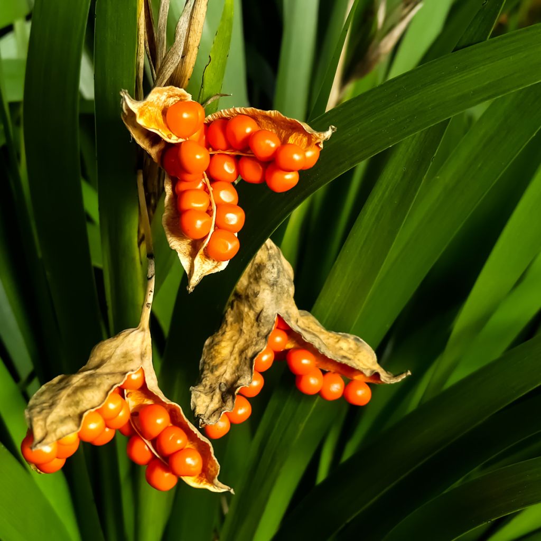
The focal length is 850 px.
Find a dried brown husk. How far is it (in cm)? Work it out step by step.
Location: (256, 329)
Opposite edges: (203, 354), (358, 337)
Size in pixels = sqrt((358 - 203)^2 + (354 - 337)^2) = 156 px
True size: about 3.7 cm
Distance = focal length * true size / size in pixels = 850 * 3.7 / 156 = 20.2 cm
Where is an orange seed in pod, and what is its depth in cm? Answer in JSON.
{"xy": [184, 118], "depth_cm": 16.2}
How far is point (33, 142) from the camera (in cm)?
20.3
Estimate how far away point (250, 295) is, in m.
0.199
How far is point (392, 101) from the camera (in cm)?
17.8
